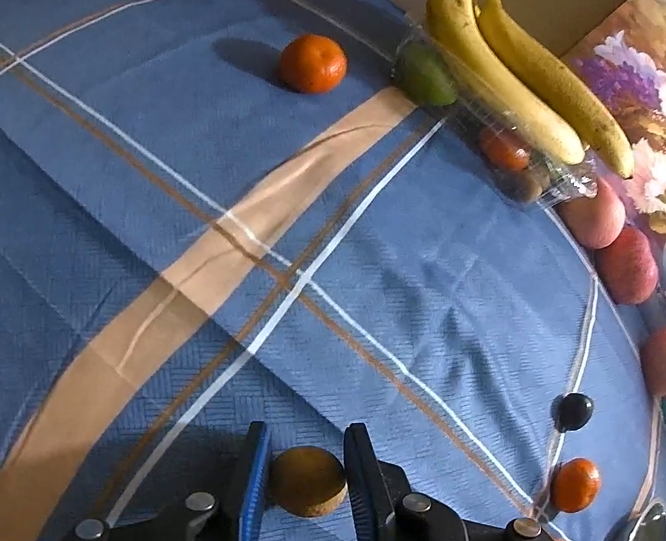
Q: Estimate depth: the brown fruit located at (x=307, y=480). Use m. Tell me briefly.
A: Roughly 0.104 meters.
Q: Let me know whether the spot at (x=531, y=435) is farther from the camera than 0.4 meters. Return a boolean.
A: false
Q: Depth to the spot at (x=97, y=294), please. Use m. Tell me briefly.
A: Around 0.118 meters.
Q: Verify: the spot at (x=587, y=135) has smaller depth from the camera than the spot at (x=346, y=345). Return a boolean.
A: false
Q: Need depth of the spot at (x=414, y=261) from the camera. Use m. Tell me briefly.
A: It's about 0.187 meters away.
